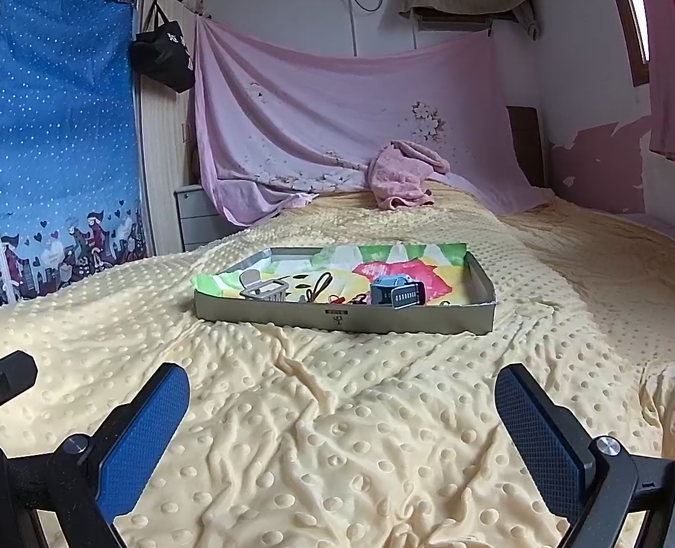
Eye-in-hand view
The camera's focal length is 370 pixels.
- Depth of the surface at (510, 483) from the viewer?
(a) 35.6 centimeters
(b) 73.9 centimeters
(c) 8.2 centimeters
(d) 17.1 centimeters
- (d) 17.1 centimeters
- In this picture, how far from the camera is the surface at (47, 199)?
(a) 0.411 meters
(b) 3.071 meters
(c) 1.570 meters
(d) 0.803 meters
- (d) 0.803 meters
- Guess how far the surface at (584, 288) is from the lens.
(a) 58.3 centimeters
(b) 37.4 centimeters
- (a) 58.3 centimeters
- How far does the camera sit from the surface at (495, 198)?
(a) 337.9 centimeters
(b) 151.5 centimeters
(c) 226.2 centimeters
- (b) 151.5 centimeters
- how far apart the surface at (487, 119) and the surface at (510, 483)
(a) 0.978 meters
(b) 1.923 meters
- (b) 1.923 meters
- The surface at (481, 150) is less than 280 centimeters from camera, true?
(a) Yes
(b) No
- (a) Yes
